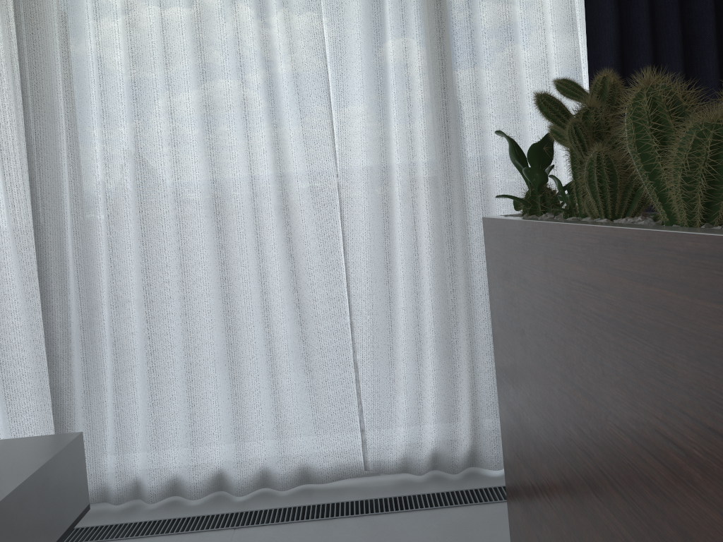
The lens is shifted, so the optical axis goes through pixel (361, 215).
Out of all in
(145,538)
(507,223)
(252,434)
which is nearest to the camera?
(507,223)

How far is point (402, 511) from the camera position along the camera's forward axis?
6.74 feet

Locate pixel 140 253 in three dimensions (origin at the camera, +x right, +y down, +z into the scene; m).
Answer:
(-0.79, 0.13, 2.23)

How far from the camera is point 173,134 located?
224 centimetres

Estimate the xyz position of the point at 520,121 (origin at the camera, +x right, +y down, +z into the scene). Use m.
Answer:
(0.57, -0.34, 2.23)

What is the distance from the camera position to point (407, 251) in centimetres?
229

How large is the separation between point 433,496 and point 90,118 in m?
1.82

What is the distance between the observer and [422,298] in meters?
2.28

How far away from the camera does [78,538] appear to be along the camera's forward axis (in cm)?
208

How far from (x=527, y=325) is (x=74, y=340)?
1.74 metres

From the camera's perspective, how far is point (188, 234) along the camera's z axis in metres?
2.26

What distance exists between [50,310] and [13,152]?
1.95 feet

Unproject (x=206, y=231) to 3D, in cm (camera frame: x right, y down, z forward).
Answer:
(-57, 6, 229)

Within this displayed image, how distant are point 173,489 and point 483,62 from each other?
195 centimetres

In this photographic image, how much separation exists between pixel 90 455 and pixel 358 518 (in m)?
1.00

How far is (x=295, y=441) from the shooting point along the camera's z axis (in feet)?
7.53

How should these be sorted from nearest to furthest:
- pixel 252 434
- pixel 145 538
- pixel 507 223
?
pixel 507 223
pixel 145 538
pixel 252 434

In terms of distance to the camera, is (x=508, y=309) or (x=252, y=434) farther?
(x=252, y=434)

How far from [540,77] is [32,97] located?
1.83 meters

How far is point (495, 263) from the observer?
145 cm

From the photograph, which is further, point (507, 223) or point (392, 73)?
point (392, 73)

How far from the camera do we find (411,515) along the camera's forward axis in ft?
6.65
